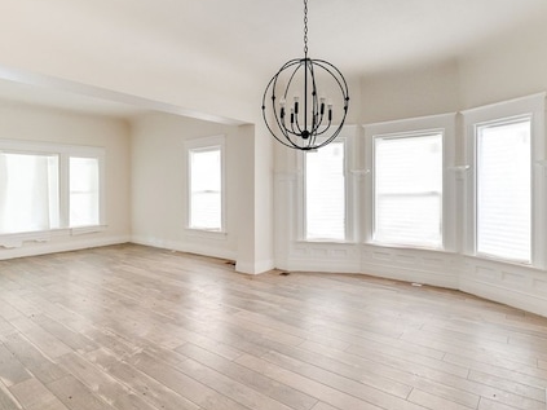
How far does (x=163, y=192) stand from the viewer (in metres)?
7.54

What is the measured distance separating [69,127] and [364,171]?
20.4 feet

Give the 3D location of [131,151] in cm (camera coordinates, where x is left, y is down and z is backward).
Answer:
(346, -131, -820)

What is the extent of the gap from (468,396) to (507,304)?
2.11m

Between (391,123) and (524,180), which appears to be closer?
(524,180)

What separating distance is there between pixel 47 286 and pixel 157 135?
3978 millimetres

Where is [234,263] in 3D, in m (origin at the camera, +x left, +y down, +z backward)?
(0.69, 1.04, -6.08)

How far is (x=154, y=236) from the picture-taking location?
25.4ft

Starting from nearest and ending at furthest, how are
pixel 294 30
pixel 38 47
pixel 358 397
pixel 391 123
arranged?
pixel 358 397
pixel 38 47
pixel 294 30
pixel 391 123

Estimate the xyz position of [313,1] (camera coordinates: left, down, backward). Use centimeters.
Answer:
(-36, -180, -290)

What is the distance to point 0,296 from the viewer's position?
13.9 ft

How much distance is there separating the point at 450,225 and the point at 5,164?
771 cm

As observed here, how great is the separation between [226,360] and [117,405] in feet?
2.65

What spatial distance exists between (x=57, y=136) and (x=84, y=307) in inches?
185

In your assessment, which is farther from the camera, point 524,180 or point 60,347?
point 524,180

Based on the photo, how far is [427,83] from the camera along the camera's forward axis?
4.47m

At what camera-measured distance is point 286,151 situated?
5353 mm

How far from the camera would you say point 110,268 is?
5.68 metres

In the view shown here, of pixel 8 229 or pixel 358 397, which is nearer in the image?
pixel 358 397

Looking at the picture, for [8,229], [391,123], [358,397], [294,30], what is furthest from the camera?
[8,229]

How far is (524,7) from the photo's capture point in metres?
2.99

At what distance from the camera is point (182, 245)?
7171 mm

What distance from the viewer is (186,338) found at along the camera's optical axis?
3085mm
